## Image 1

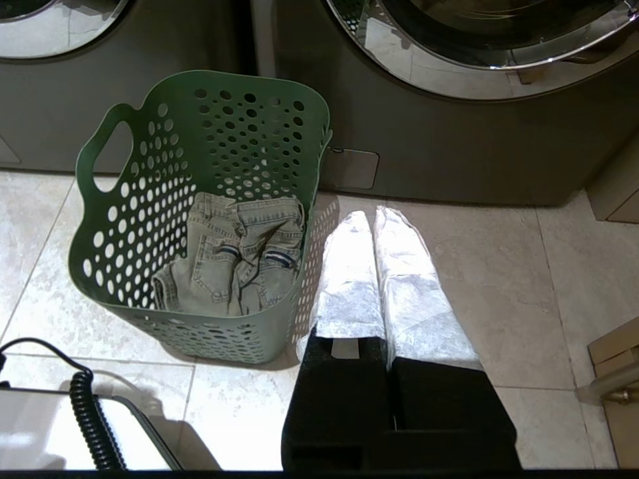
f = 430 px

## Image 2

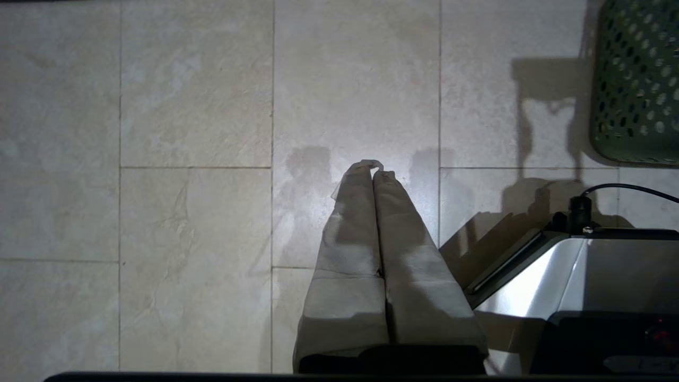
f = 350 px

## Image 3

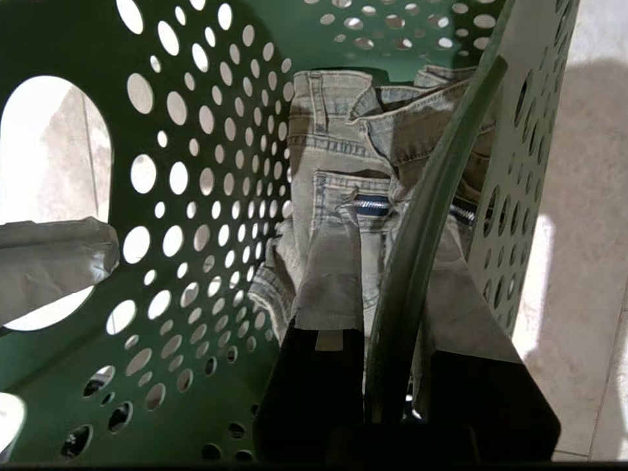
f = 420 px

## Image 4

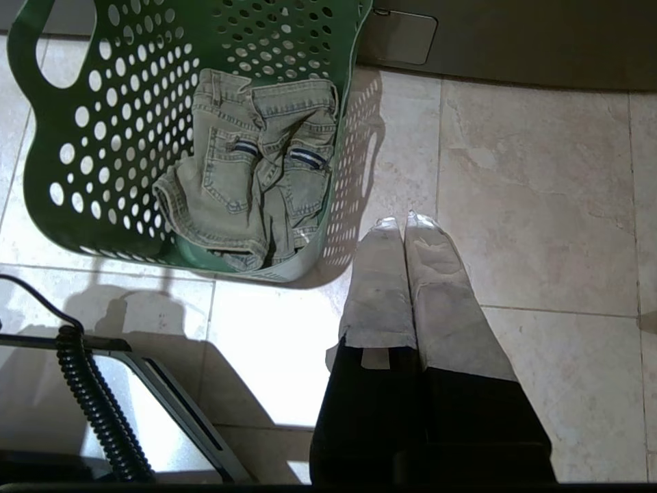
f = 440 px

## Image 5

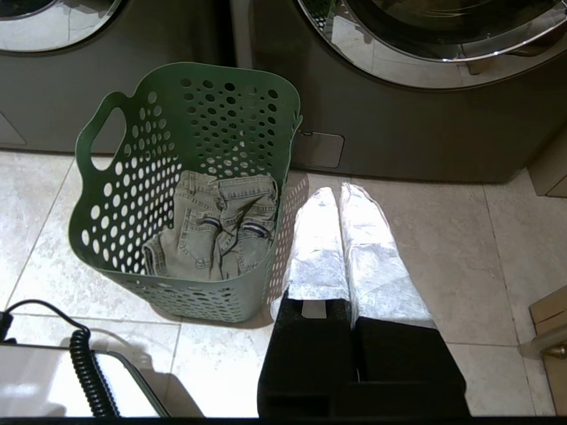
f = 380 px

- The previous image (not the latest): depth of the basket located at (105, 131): 19.6 in.
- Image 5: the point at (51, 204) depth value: 34.5 in.
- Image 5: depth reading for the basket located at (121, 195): 24.5 in.
